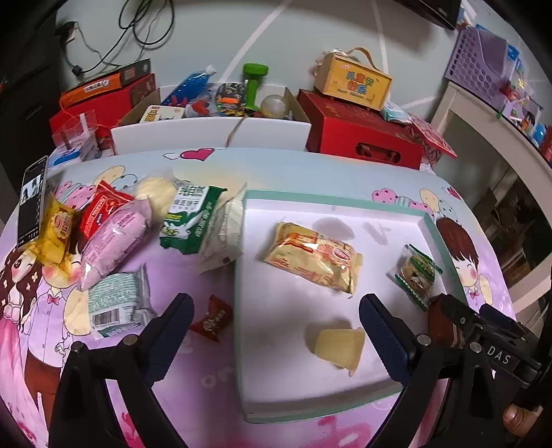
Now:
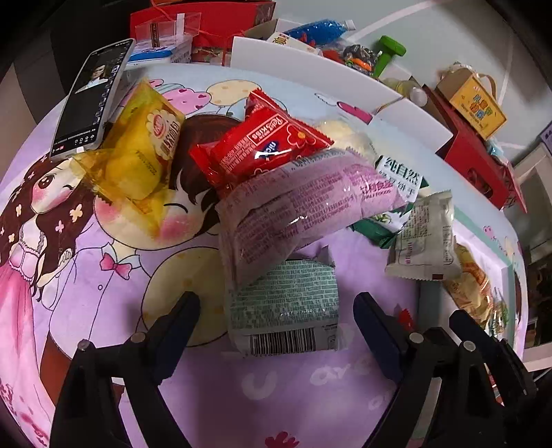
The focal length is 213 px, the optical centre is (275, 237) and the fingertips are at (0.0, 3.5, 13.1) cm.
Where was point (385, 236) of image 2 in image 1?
[185, 245]
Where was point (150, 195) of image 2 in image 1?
[63, 259]
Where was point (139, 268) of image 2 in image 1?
[62, 298]
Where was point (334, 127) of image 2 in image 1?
[144, 184]
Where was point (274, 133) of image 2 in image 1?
[101, 208]
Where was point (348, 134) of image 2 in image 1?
[155, 185]
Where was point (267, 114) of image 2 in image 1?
[99, 197]
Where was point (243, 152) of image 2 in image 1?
[90, 224]
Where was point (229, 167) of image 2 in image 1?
[87, 234]
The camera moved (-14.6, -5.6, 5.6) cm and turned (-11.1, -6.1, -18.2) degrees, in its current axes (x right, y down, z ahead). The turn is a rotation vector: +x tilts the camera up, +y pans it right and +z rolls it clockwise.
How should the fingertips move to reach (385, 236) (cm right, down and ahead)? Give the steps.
Match in image 1: (185, 245)
Lens distortion: too large to triangulate
Estimated depth ≈ 14.6 cm
Right of the camera ≈ 8.4 cm
Down from the camera ≈ 0.0 cm
From the fingertips = (right, down, depth) - fingertips = (8.4, 0.0, 14.6) - (0.0, 3.5, 13.1) = (8.4, -3.5, 1.5) cm
Would closing now pinch that exact spot? no
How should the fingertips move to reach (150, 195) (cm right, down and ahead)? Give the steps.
Match in image 1: (63, 259)
Lens distortion: too large to triangulate
Estimated depth ≈ 11.9 cm
Right of the camera ≈ -8.1 cm
Down from the camera ≈ -2.7 cm
From the fingertips = (right, down, depth) - fingertips = (-8.1, -2.7, 11.9) - (0.0, 3.5, 13.1) = (-8.1, -6.2, -1.2) cm
Would closing now pinch that exact spot? no
